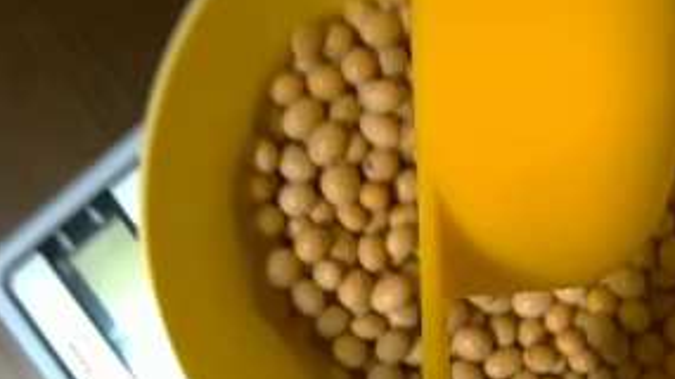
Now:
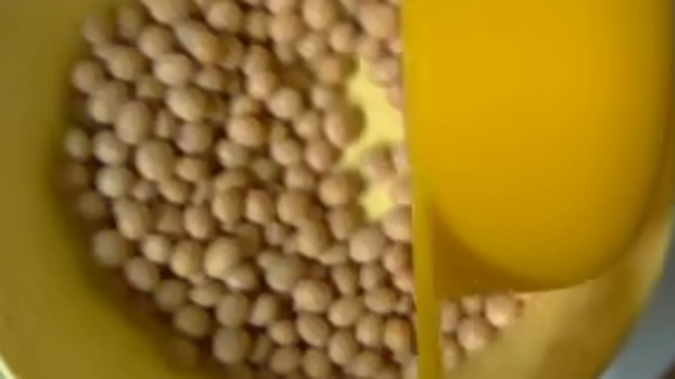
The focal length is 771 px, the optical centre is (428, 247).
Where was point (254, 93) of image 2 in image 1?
hidden
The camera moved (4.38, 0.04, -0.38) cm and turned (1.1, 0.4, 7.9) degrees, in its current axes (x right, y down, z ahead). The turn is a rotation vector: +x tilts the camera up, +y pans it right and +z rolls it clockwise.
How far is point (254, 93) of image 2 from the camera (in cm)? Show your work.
Same point in image 1: hidden, so can't triangulate
Depth ≈ 15.8 cm
